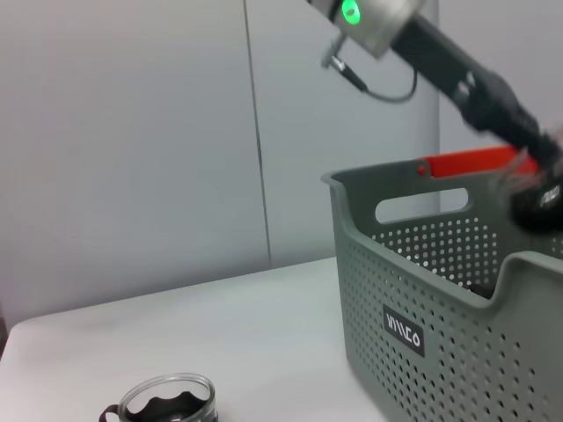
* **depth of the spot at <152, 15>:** 74.3 centimeters
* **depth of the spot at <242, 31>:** 78.5 centimeters
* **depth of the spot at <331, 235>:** 91.4 centimeters
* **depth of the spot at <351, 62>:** 84.7 centimeters
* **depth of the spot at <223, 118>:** 80.8 centimeters
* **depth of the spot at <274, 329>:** 64.6 centimeters
